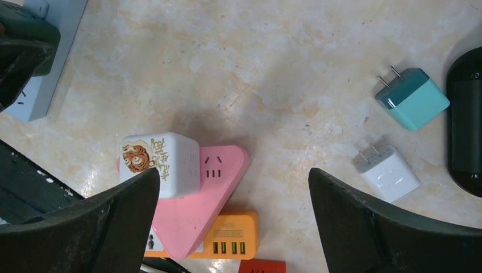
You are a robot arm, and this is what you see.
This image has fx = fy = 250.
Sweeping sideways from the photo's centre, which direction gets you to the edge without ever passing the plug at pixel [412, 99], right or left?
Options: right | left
left

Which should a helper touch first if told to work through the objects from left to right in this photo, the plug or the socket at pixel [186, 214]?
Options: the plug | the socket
the socket

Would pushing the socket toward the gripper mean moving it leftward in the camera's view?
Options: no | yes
no

